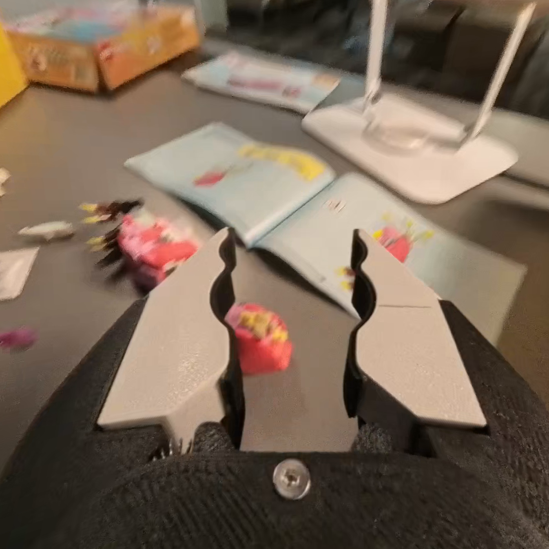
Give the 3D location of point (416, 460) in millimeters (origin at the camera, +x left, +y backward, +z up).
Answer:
(-24, -52, -31)

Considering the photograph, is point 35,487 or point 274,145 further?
point 274,145

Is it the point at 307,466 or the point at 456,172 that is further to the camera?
the point at 456,172

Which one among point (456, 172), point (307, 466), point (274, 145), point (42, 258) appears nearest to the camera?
point (307, 466)

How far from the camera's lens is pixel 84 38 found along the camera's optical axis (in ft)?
1.466

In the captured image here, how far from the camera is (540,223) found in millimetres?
277

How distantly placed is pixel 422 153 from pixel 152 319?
0.368 meters

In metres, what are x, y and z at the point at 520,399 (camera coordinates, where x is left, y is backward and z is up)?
(-0.051, -0.064, -0.026)

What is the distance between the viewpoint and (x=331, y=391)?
0.636 ft

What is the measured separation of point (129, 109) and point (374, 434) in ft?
1.687

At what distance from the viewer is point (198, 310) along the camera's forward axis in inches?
3.60

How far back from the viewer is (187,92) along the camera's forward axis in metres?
0.481

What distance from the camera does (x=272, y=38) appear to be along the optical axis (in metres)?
2.981

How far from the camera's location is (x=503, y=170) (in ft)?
1.071

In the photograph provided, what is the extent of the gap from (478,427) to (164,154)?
0.386 m

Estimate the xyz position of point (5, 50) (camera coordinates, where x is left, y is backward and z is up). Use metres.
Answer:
(0.368, -0.446, 0.310)

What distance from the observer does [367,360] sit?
74mm

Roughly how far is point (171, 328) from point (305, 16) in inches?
177.60

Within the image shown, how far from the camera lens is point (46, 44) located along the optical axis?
1.498 feet

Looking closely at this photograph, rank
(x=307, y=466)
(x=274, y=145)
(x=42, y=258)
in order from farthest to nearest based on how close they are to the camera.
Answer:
(x=274, y=145)
(x=42, y=258)
(x=307, y=466)

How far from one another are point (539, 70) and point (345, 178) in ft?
10.772

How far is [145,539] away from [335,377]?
0.165m

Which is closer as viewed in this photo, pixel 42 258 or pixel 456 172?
pixel 42 258
